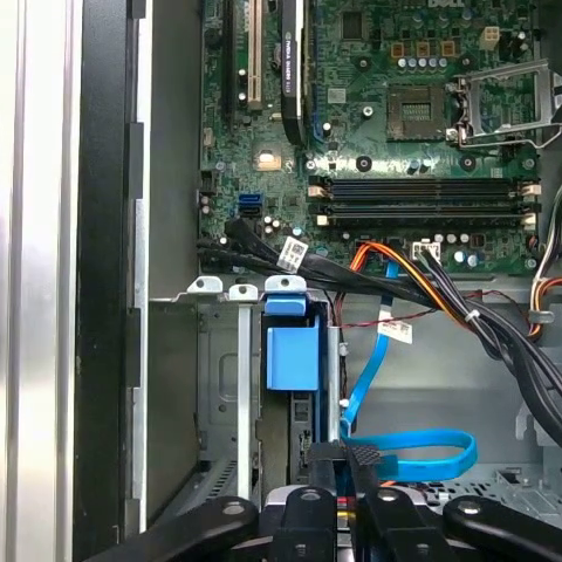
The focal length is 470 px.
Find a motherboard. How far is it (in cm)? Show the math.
Pixel: (343, 120)
Edge pixels: (203, 134), (529, 137)
Apparent size = sqrt((529 - 203)^2 + (137 - 134)^2) = 326 px
True size: about 23.2 cm
Depth = focal length * true size / apparent size = 470 * 23.2 / 326 = 33.4 cm
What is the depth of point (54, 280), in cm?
36.4
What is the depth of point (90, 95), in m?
0.18
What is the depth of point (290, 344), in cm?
19.5
